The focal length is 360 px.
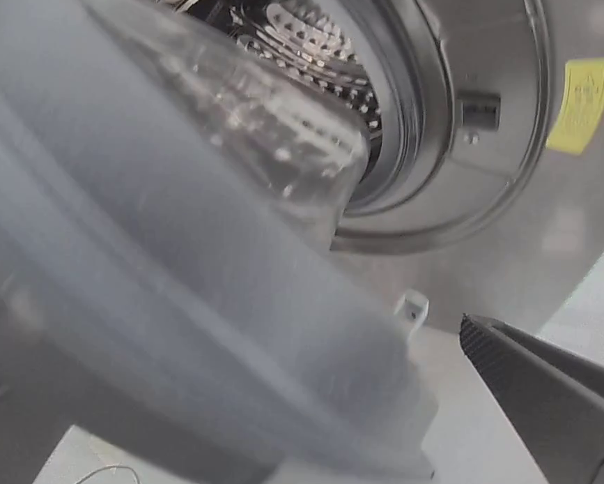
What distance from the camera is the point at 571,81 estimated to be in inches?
4.73

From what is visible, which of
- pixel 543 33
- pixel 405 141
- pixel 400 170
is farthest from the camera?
pixel 400 170

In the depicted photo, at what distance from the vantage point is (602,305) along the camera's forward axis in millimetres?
486

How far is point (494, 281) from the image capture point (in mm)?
325

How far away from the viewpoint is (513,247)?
259 mm

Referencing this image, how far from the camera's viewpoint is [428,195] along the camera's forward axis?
10.01 inches

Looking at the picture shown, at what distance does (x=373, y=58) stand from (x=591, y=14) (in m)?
0.100

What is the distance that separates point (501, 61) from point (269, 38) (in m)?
0.504

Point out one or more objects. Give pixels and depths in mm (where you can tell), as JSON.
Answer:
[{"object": "door", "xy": [74, 188]}, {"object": "steel drum", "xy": [239, 5], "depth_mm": 511}]

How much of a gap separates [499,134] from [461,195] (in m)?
0.068

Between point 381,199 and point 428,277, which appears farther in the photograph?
point 428,277

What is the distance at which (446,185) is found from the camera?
0.232 meters

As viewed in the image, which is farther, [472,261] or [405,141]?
[472,261]

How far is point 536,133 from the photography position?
0.511 ft

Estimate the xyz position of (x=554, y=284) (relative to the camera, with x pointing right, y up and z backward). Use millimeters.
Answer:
(215, -47, -285)

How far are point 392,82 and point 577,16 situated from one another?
0.310ft

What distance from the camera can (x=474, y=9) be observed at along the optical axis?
0.116 metres

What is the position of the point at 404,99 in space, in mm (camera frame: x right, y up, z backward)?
(56, 74, -180)
